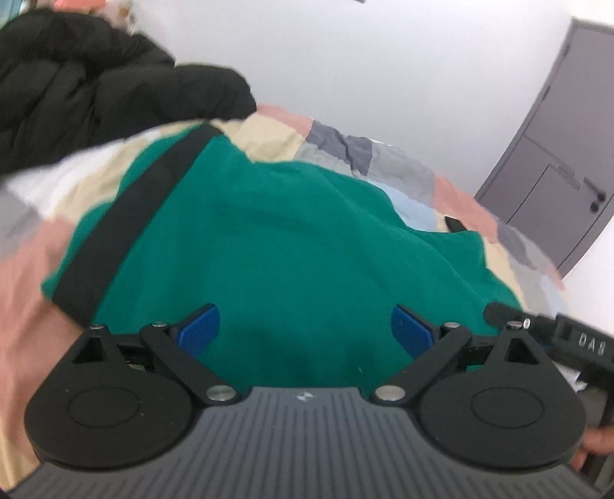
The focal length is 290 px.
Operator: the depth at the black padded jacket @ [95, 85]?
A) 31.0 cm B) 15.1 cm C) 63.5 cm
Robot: A)
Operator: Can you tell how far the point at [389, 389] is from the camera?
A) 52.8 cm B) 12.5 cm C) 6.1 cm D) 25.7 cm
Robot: C)
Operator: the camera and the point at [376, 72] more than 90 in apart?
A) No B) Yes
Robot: A)
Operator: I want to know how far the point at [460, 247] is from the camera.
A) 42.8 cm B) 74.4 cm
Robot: A)
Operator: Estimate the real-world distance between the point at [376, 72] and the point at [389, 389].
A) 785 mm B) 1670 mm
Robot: B)
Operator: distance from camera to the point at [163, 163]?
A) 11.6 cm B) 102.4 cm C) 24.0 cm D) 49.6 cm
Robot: C)
